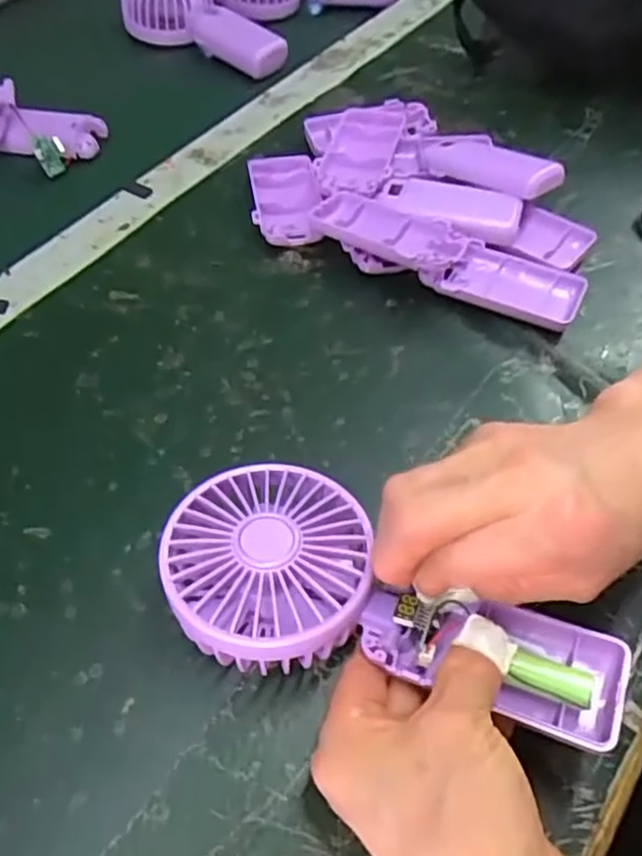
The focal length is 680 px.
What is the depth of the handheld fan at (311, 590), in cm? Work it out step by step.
Edge pixels: (159, 542), (631, 652)
True size ≈ 19.2 cm
Apparent size = √((631 − 159)² + (652 − 542)²) = 485 px
Depth = focal length × true size / apparent size = 680 × 19.2 / 485 = 26.9 cm
